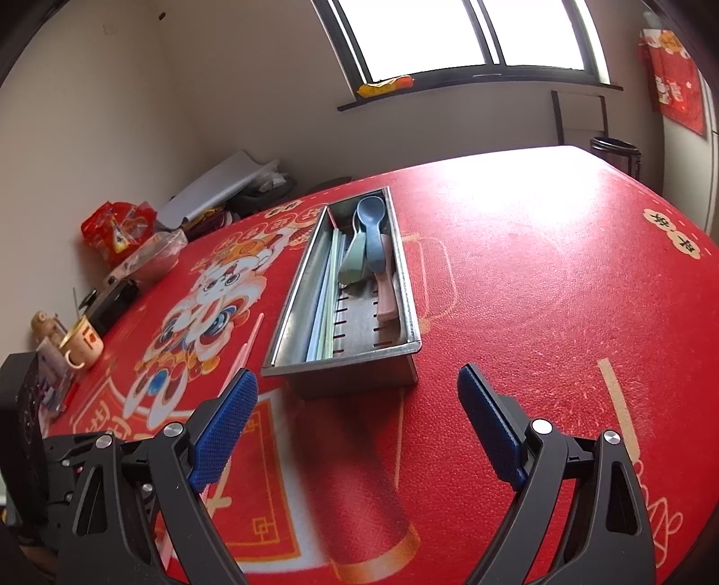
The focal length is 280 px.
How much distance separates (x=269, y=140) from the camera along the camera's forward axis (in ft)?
3.83

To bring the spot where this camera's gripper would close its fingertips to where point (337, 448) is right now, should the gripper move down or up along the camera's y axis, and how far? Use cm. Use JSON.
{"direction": "down", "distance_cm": 5.2}

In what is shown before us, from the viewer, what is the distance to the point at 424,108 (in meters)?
0.99

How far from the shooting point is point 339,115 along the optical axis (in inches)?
41.91

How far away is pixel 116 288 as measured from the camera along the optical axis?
53.8cm

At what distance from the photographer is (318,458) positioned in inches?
5.78

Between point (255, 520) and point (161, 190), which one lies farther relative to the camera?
point (161, 190)

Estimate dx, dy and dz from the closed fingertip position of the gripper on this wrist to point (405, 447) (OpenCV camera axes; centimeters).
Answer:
(2.7, 4.5, 0.7)

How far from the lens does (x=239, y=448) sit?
0.17m

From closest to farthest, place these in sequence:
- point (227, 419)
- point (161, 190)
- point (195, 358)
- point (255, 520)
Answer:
point (227, 419)
point (255, 520)
point (195, 358)
point (161, 190)

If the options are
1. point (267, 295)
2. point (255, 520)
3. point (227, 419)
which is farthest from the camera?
point (267, 295)

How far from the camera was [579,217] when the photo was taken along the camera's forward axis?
0.23 m

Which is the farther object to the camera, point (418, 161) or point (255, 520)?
point (418, 161)

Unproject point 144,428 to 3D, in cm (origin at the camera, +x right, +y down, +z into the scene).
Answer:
(-22.0, 13.4, 20.6)

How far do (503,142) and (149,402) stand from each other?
1.48m

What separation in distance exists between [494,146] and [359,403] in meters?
1.33

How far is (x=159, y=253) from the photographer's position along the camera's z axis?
0.54 meters

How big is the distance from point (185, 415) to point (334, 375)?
0.16 metres

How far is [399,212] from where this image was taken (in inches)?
14.58

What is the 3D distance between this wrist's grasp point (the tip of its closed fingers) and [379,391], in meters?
0.05

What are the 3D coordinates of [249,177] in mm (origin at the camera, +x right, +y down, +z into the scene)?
(-448, -528, 1056)

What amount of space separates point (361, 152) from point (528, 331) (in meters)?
1.23

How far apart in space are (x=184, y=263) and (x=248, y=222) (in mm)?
196

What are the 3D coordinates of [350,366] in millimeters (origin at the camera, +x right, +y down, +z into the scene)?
(-2, 36, 146)

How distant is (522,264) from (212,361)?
312 mm

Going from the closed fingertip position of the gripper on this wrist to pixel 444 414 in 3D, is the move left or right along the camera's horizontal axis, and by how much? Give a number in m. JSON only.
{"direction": "right", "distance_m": 0.051}

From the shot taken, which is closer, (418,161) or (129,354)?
(129,354)
